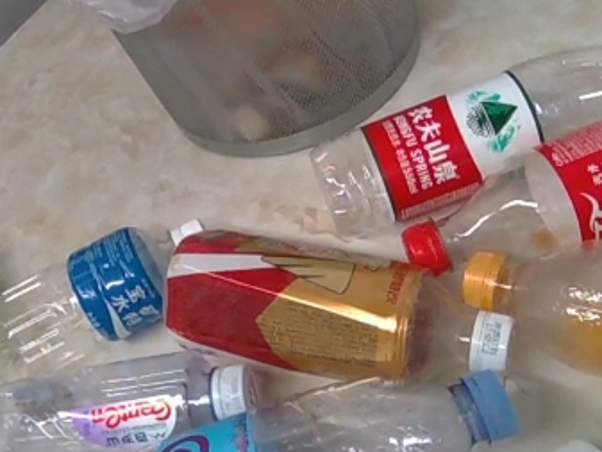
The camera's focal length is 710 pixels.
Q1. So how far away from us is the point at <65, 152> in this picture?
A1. 61.4 cm

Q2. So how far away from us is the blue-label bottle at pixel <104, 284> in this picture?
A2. 41.9 cm

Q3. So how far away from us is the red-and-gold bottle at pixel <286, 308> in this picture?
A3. 36.3 cm

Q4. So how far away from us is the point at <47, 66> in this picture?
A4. 72.0 cm

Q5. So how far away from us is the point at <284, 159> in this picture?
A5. 52.4 cm

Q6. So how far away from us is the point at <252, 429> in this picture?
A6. 32.3 cm

